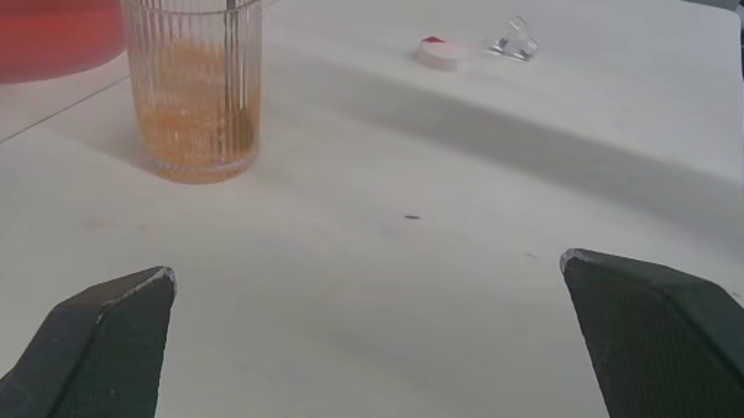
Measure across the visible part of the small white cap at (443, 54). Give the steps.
Actual size: about 3.6 cm
Endpoints: (418, 48), (464, 60)
Apparent size = sqrt((464 - 418)^2 + (60 - 48)^2) = 48 px
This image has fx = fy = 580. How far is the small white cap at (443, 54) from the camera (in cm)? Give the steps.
Distance from the camera = focal length * actual size / apparent size = 580 * 3.6 / 48 = 43.5 cm
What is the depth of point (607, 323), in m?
0.09
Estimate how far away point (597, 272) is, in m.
0.09
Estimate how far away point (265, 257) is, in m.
0.27
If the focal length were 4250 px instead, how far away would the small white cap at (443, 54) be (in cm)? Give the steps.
Distance from the camera = focal length * actual size / apparent size = 4250 * 3.6 / 48 = 318.8 cm
